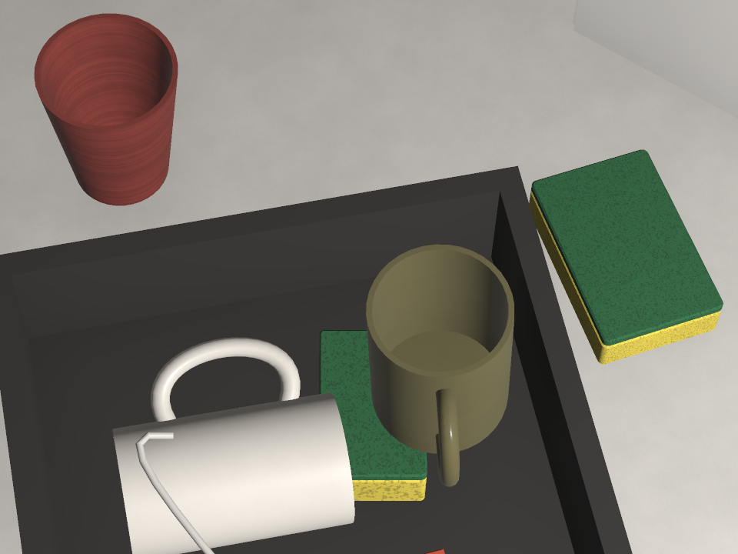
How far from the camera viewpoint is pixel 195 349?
104.3 cm

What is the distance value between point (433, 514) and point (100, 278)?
0.224 m

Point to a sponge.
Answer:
(624,256)

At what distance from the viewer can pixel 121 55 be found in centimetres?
118.2

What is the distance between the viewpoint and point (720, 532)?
3.643 feet

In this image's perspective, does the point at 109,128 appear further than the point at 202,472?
Yes

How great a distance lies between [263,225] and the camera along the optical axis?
111.7 cm

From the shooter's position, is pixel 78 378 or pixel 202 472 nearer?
pixel 202 472

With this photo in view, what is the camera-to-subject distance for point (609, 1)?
1236mm

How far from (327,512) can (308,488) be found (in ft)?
0.060

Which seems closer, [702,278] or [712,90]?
[702,278]

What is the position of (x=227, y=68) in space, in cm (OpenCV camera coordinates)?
(-8.8, -12.9, 126.1)

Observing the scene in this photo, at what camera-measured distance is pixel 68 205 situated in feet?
3.969

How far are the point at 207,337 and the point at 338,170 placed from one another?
138mm

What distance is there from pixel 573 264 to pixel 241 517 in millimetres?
264

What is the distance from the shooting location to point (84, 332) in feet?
3.817

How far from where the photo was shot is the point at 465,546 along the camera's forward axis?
43.34 inches

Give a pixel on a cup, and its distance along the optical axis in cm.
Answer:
(111, 91), 120.6 cm

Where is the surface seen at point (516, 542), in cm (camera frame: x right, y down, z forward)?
(8.0, 14.4, 110.3)
